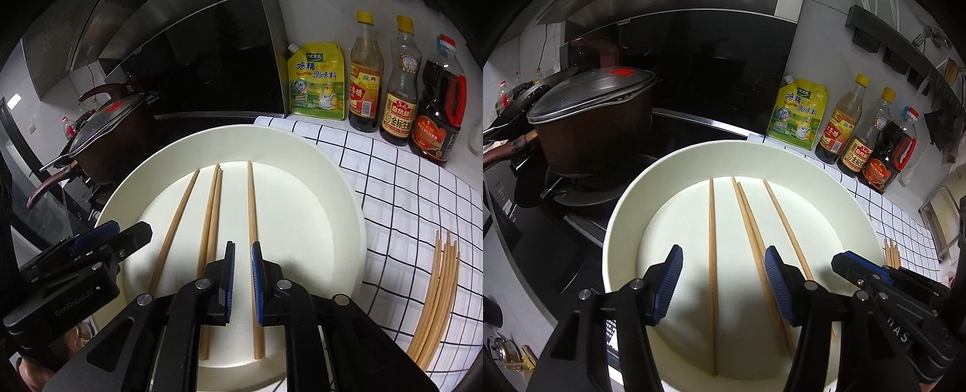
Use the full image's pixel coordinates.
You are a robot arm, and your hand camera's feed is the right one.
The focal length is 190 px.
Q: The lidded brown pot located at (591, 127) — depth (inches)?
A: 5.6 inches
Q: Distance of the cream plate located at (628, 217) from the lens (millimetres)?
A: 157 millimetres
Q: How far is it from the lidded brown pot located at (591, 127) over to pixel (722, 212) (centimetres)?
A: 18.3 centimetres
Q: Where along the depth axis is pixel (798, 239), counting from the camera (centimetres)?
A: 22.0 centimetres
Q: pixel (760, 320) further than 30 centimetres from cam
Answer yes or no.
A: No
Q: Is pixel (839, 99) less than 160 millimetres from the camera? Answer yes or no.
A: No
